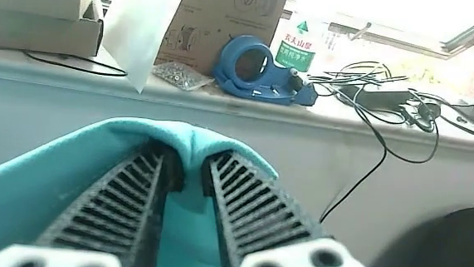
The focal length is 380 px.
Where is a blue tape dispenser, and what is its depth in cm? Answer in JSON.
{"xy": [277, 85], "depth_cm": 53.2}
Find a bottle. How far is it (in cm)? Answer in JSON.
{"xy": [295, 53], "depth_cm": 55.5}
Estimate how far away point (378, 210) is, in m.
0.618
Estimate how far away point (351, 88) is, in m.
0.572
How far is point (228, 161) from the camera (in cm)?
11.4
